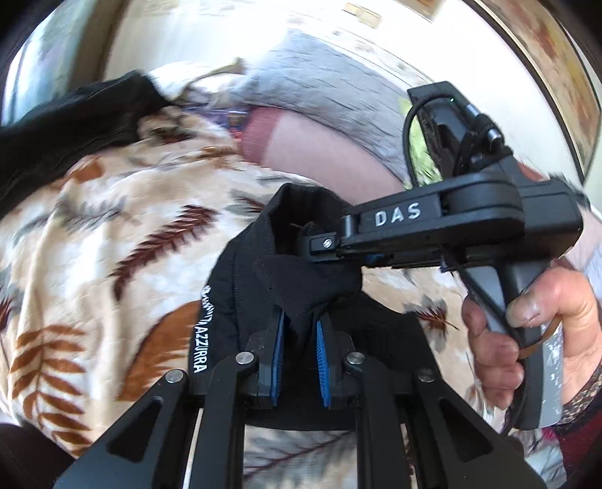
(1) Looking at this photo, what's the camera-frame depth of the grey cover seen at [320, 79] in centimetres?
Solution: 54.0 centimetres
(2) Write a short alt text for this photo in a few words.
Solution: Grippers holding black cloth over a leaf-patterned bed
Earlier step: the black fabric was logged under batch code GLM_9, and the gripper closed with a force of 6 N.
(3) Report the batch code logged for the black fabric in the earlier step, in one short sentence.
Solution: The black fabric was logged under batch code GLM_9.
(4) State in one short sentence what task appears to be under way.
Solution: A black piece of fabric is being handled with two grippers on a bed.
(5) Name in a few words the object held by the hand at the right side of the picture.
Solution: A black and grey hand-held gripper
